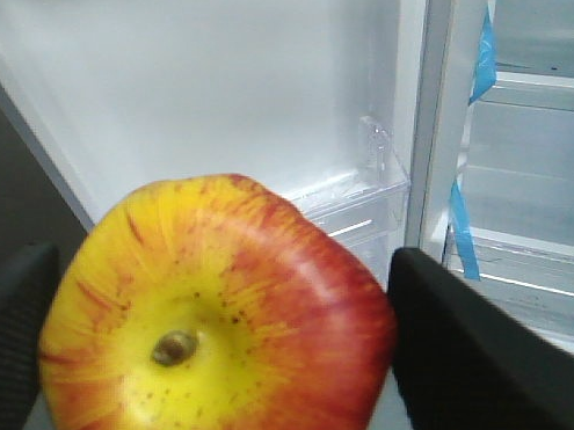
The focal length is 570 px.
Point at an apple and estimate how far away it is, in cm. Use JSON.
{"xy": [211, 318], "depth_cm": 9.8}
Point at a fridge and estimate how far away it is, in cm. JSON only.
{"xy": [376, 51], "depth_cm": 50.8}
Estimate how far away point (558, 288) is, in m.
0.96
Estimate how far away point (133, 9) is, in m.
0.42
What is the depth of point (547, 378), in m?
0.07
